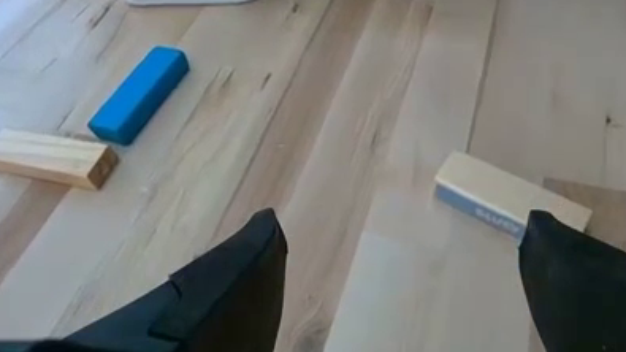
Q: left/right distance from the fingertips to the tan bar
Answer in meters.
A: 0.066 m to the right
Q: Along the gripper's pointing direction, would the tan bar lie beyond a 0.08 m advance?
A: yes
